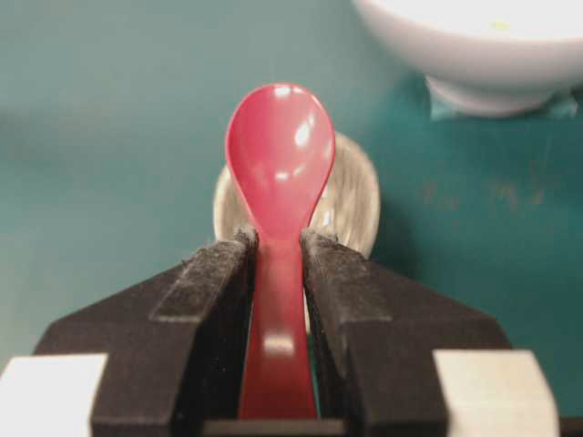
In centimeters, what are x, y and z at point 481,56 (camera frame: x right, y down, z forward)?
(7.1, -6.2, 21.6)

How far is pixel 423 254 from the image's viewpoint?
0.782 ft

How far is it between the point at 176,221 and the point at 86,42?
0.174 meters

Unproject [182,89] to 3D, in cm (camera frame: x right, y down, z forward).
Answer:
(-5.8, -7.6, 32.9)

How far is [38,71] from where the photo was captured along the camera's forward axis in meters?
0.359

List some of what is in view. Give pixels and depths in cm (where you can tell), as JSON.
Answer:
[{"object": "bowl", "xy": [483, 50], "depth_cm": 21.2}, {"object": "spoon", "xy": [278, 155]}, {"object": "speckled dish", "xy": [356, 196], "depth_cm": 23.1}]

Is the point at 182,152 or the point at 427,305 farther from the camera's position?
the point at 182,152

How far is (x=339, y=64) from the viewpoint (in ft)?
1.070

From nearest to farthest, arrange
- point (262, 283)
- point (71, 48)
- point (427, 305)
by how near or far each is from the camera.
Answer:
point (427, 305) < point (262, 283) < point (71, 48)

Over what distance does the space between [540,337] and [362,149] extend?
0.386ft

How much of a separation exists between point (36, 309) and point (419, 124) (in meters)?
0.193

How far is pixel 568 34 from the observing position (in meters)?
0.201

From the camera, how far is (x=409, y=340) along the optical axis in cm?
8.2

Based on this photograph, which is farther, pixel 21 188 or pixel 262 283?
pixel 21 188

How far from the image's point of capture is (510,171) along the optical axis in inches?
10.27

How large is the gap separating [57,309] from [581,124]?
0.809ft

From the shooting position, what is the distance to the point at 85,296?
246 mm

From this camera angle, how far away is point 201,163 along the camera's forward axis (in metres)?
0.288
